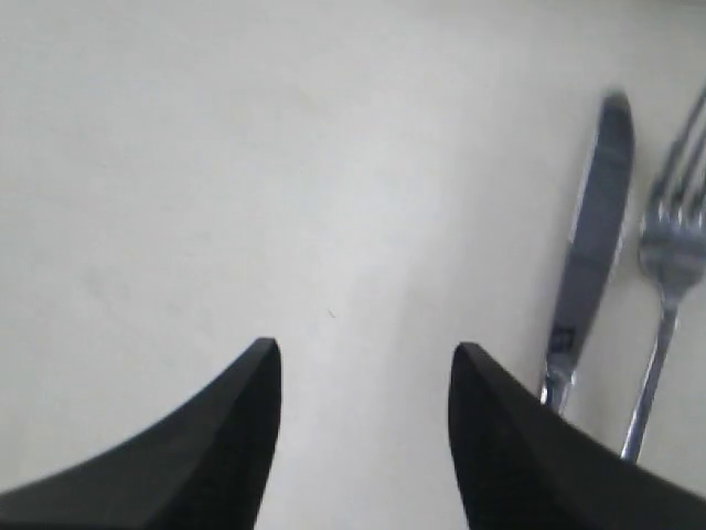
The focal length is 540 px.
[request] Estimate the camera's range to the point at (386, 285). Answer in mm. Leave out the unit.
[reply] 225
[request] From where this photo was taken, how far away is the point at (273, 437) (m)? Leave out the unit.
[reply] 0.111
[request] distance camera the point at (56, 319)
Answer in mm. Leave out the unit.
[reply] 261
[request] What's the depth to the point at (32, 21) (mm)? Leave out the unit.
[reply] 244
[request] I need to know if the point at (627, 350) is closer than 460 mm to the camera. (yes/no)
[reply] Yes.
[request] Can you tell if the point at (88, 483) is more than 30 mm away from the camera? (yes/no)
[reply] Yes.
